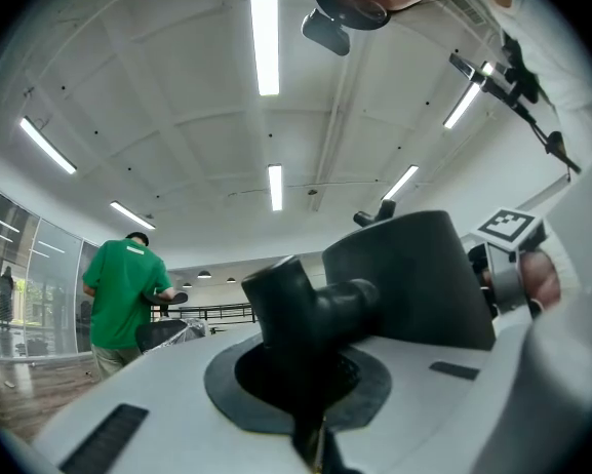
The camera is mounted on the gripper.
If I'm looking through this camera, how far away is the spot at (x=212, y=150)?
250.3 centimetres
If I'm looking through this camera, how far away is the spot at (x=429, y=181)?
354.9 centimetres
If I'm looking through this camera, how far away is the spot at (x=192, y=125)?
195.3 centimetres
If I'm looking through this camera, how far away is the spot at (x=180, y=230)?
400.7 centimetres
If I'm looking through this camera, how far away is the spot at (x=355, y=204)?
456.9 centimetres
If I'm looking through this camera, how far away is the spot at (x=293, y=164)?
310.8 centimetres
